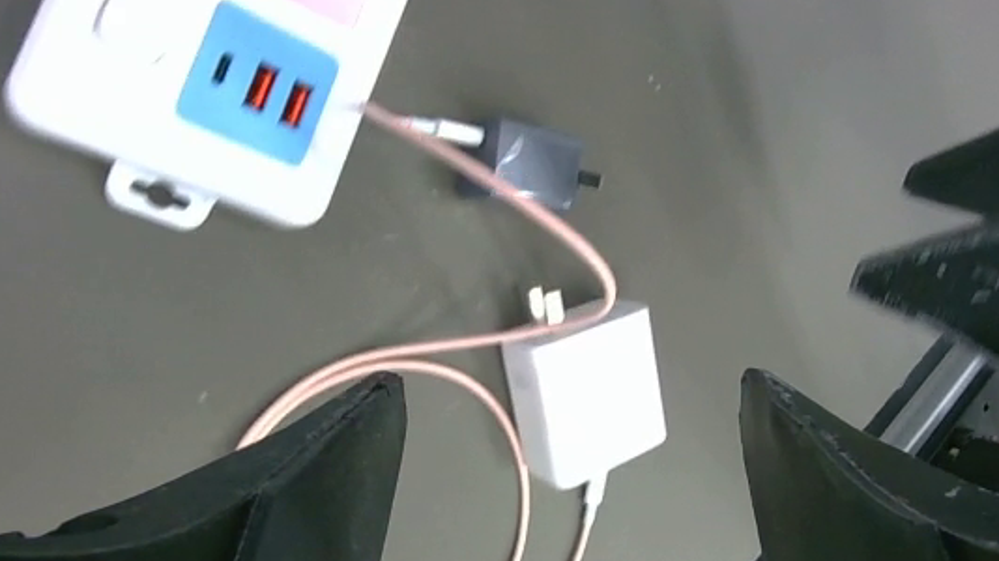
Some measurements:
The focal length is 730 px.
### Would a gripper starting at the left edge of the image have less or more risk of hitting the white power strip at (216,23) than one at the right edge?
more

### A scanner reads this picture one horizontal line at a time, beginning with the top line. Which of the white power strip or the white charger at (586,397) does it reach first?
the white power strip

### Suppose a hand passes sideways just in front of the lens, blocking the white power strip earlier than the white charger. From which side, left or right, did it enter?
left

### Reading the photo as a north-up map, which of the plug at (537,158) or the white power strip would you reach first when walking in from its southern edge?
the plug

